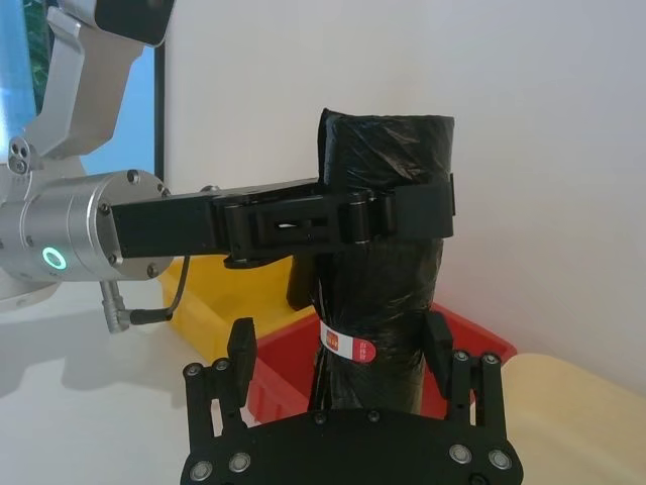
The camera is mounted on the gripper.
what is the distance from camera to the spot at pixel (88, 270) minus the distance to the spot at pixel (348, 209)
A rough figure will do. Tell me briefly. It's 6 centimetres deeper.
